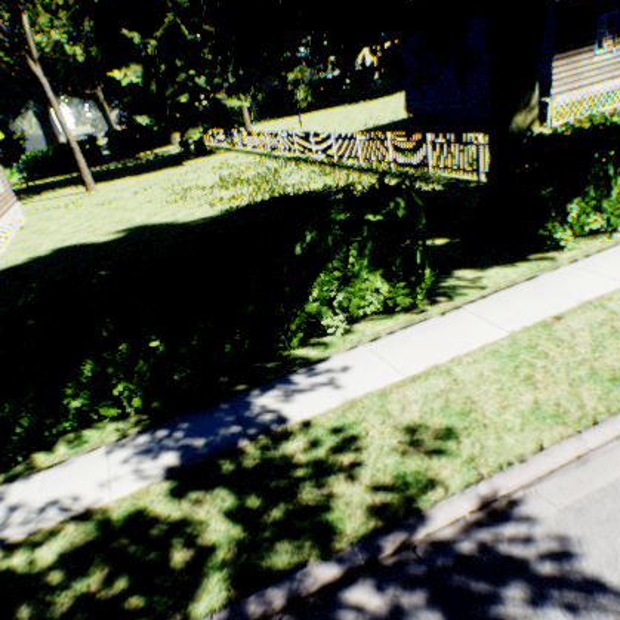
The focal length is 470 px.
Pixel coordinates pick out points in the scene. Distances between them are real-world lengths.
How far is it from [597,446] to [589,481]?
490 mm

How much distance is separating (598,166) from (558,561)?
7334 mm

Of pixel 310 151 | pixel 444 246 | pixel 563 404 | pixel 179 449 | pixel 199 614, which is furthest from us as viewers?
pixel 310 151

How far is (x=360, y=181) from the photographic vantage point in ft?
59.9

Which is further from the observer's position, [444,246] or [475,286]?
[444,246]

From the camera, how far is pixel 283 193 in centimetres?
1944

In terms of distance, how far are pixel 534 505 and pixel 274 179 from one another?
19.8 meters

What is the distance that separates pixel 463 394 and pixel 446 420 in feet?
1.81

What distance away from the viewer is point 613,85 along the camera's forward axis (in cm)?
2101

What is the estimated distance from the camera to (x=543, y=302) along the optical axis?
298 inches

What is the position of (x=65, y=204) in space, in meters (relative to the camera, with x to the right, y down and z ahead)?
(-15.51, -6.59, 29.61)

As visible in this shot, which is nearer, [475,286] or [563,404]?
[563,404]

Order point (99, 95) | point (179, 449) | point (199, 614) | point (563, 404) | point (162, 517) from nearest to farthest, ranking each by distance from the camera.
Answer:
point (199, 614), point (162, 517), point (563, 404), point (179, 449), point (99, 95)

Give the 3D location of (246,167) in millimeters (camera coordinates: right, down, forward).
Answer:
(-3751, -8128, 27761)

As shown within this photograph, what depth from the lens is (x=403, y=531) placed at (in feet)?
14.0

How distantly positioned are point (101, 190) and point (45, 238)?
13.2m

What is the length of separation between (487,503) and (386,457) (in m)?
1.08

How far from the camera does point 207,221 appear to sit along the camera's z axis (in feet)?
58.0

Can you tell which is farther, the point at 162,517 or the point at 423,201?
the point at 423,201

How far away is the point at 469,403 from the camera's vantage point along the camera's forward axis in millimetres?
5733

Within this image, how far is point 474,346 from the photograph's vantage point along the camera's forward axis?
6.81 meters

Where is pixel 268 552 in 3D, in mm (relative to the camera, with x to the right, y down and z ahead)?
(-396, 2288, 4301)

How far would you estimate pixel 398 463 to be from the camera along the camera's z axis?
16.5 ft
